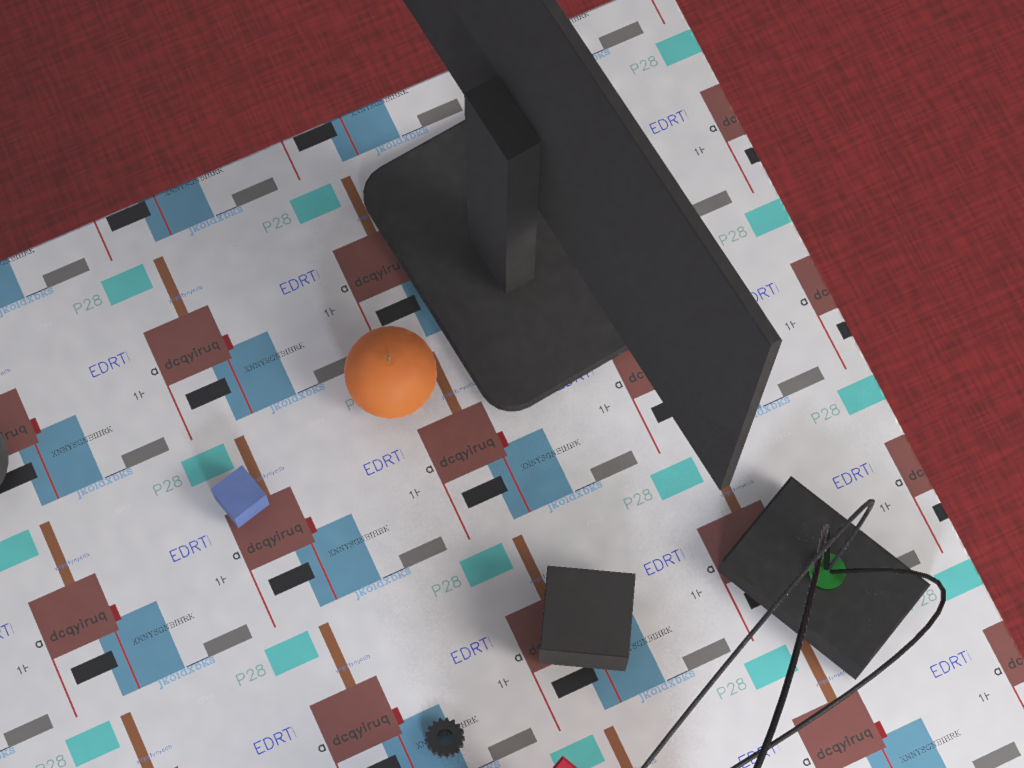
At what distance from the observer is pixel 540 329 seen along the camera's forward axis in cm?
189.0

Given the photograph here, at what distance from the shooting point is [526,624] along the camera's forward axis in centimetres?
183.6

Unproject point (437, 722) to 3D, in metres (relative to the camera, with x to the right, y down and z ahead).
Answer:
(-0.053, 0.241, 1.803)

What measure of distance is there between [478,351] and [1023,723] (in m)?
0.48

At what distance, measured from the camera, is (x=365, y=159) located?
193.8 cm

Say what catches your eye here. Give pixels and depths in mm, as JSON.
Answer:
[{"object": "gear", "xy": [437, 731], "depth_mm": 1801}, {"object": "monitor", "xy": [598, 213], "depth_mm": 1607}]

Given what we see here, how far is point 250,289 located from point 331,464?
150 mm

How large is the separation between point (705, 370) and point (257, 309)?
0.46 m

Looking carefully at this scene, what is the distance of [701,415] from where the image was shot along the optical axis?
1642mm

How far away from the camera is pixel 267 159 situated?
193.7cm

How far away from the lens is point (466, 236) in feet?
6.27

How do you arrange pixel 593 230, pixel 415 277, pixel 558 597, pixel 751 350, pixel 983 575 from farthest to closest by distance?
1. pixel 983 575
2. pixel 415 277
3. pixel 558 597
4. pixel 593 230
5. pixel 751 350

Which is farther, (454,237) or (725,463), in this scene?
(454,237)

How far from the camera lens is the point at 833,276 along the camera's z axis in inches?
104.47

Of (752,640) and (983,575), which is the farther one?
(983,575)

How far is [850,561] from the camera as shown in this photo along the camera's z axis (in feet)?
5.95

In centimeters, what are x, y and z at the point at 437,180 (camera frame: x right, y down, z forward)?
(-5.7, -15.4, 192.3)

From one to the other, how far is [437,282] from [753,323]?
530mm
